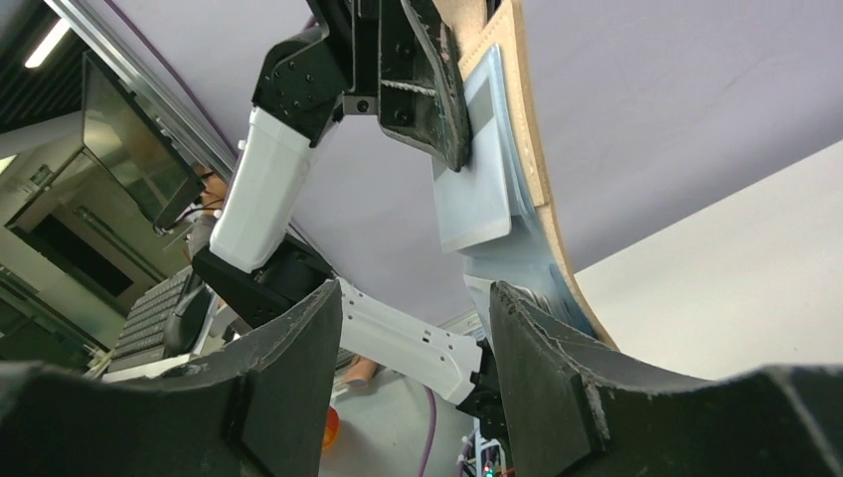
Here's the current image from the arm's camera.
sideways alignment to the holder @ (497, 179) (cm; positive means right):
2.7
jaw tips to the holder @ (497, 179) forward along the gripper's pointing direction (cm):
2.4
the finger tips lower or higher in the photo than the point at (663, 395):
higher
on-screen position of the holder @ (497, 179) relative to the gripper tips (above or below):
above
